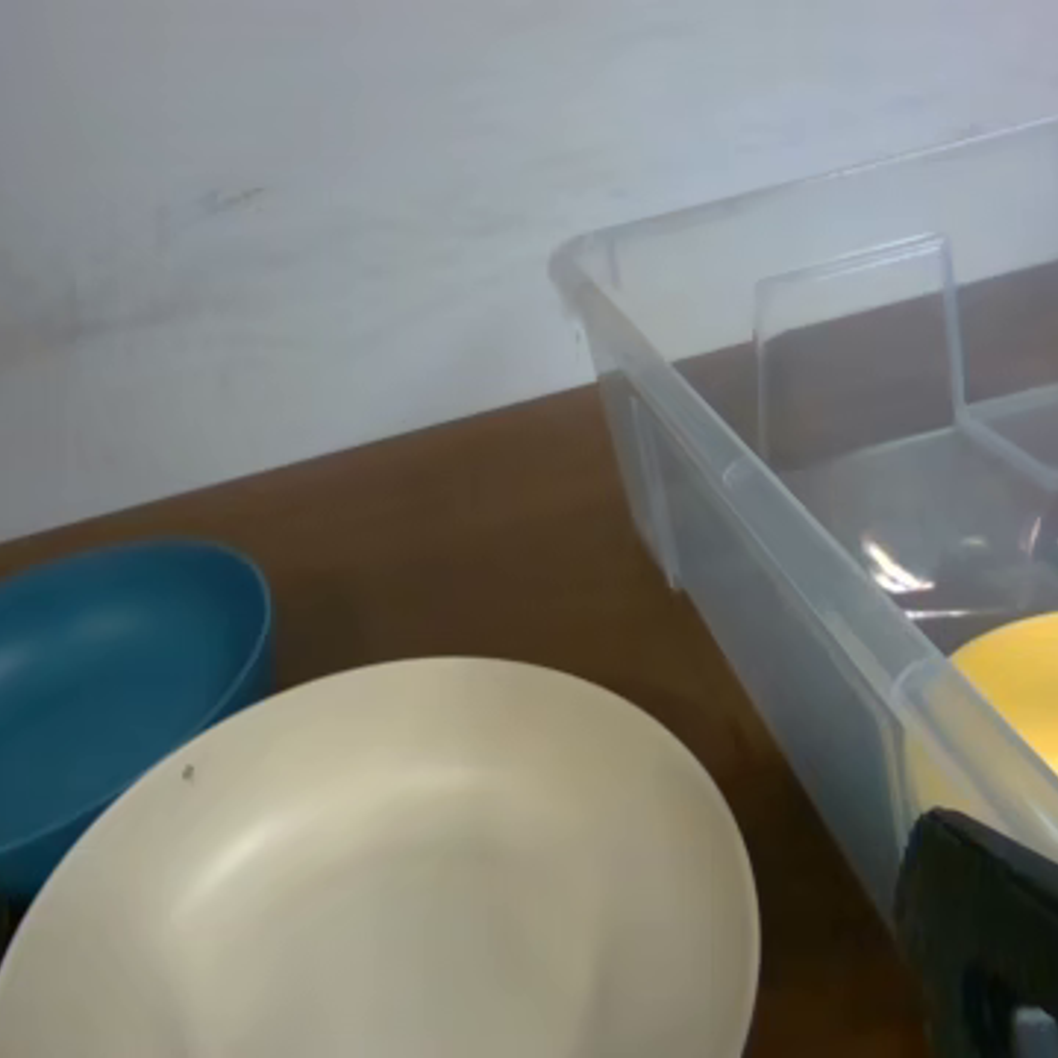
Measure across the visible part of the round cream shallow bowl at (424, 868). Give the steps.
True span ~ 19.5 cm
Edge pixels: (66, 858), (745, 858)
Span in pixels = 745 - 66 = 679 px
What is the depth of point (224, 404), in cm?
59.7
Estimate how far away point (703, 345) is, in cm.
44.3
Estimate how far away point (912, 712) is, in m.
0.156
